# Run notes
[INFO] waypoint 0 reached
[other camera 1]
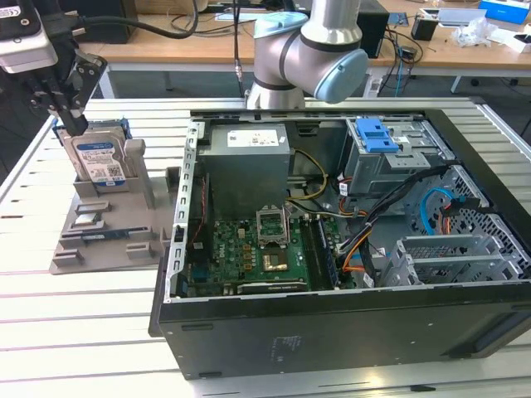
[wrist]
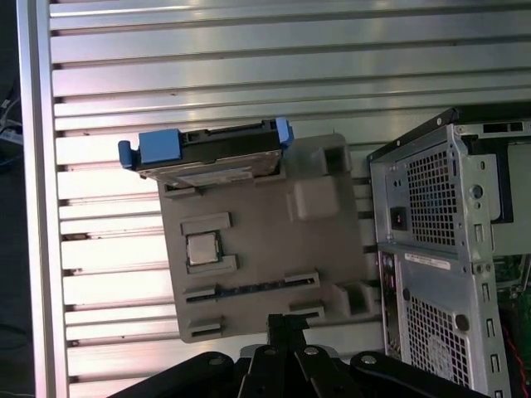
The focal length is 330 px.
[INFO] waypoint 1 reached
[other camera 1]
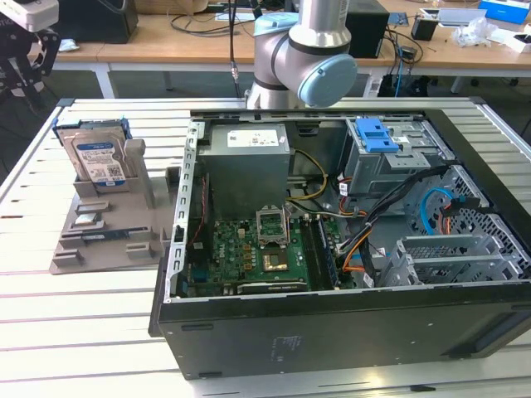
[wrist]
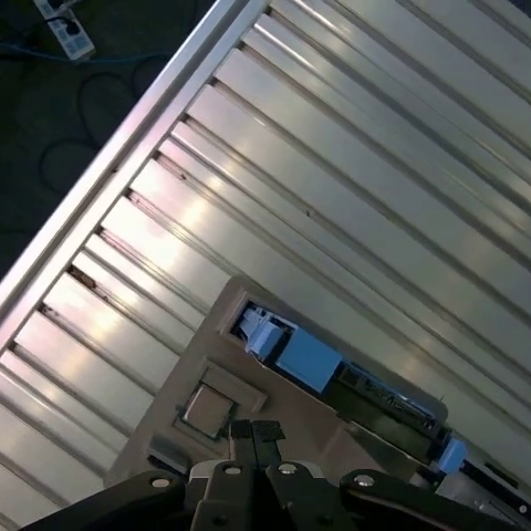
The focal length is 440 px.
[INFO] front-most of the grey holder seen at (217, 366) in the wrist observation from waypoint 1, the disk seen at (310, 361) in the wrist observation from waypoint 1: the disk
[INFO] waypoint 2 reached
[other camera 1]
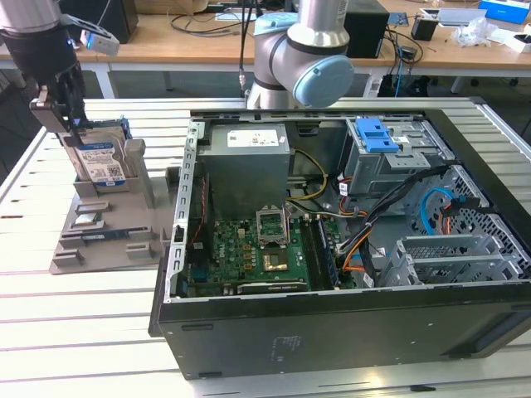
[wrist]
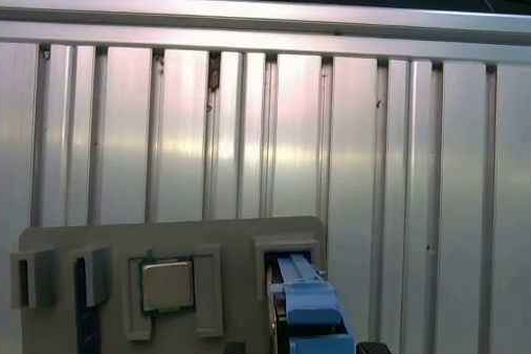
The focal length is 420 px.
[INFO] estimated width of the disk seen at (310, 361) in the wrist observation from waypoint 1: 2.6 cm
